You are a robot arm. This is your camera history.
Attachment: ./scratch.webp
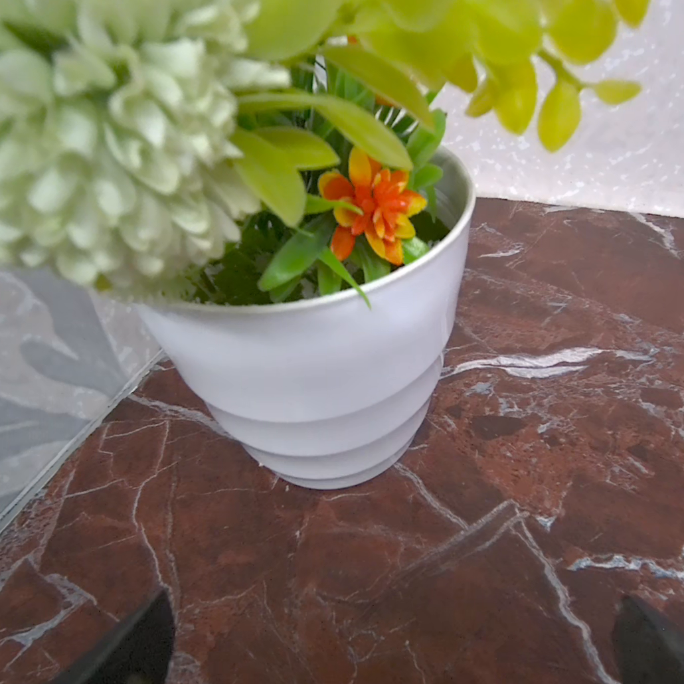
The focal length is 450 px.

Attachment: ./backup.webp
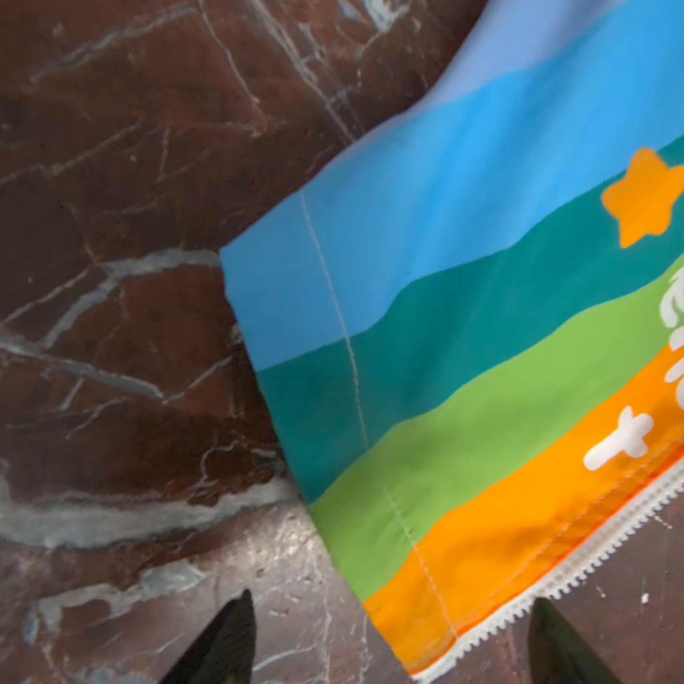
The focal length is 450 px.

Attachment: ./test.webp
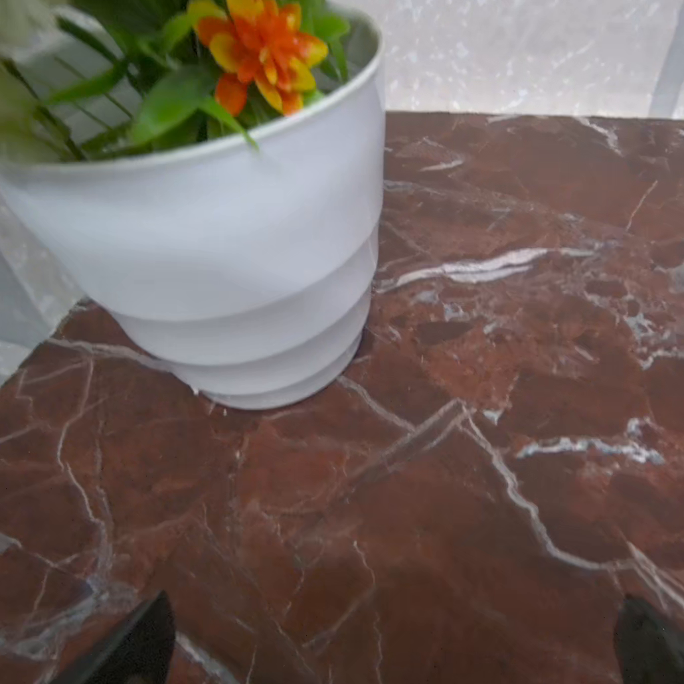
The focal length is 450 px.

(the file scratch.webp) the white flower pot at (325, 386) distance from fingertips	68 millimeters
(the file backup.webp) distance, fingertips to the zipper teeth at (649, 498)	114 millimeters
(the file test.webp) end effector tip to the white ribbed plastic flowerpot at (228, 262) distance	95 millimeters
